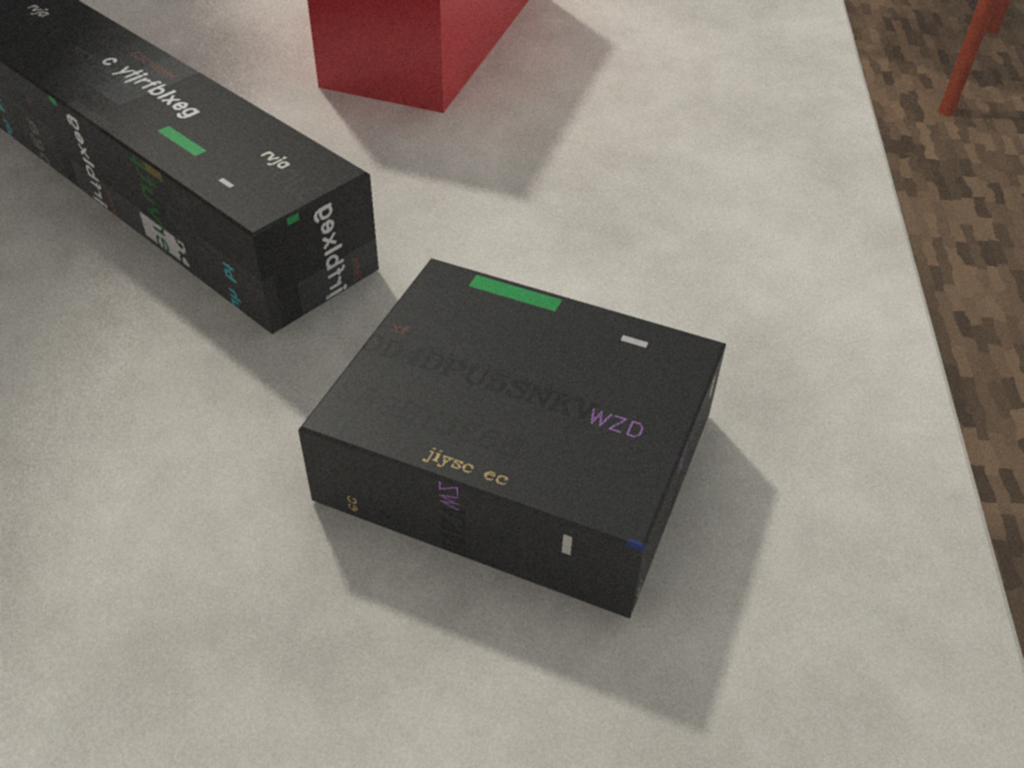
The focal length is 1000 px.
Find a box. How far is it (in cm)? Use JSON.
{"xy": [517, 431], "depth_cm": 23.3}
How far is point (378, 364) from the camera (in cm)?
24.7
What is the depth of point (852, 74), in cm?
41.3
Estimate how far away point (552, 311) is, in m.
0.263
